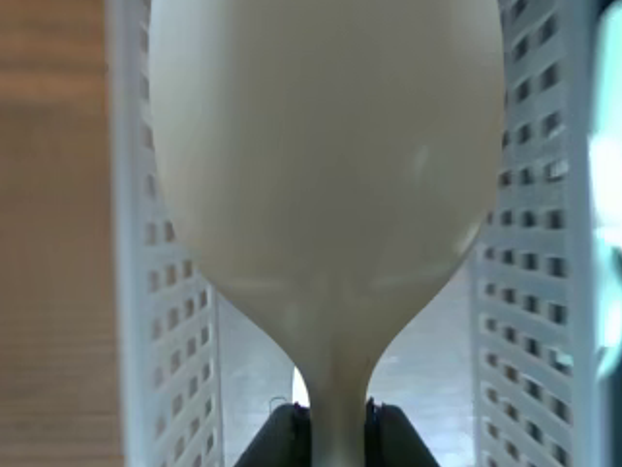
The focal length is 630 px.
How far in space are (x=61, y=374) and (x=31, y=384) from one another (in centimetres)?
1.2

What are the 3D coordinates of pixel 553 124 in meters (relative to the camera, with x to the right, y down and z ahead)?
(0.070, -0.031, 0.178)

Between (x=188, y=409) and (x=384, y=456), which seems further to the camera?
(x=188, y=409)

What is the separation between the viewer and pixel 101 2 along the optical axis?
250 mm

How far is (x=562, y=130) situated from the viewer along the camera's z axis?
6.79 inches

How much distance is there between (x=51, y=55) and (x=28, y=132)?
0.032 m

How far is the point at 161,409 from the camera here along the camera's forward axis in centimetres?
17.8

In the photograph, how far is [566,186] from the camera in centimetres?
17.1

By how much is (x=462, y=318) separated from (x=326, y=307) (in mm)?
183

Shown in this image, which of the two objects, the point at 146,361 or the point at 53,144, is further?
the point at 53,144

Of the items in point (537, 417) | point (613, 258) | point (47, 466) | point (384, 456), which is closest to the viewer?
point (384, 456)

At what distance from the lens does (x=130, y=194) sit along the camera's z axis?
0.168 m

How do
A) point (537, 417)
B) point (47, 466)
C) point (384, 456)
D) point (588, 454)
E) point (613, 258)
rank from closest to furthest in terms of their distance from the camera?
point (384, 456) → point (588, 454) → point (537, 417) → point (613, 258) → point (47, 466)

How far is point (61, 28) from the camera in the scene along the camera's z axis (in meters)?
0.251

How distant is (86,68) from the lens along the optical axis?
0.251m

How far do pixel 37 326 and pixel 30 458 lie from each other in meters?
0.053

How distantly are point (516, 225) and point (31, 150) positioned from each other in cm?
18.8

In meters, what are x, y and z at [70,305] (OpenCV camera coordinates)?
(-0.096, 0.029, 0.255)

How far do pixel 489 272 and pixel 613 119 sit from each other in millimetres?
77

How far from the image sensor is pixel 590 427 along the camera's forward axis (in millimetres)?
168

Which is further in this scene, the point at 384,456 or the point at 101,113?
the point at 101,113

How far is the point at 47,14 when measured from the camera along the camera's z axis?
0.822ft

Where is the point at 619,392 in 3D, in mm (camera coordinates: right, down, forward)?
(123, 63, 248)
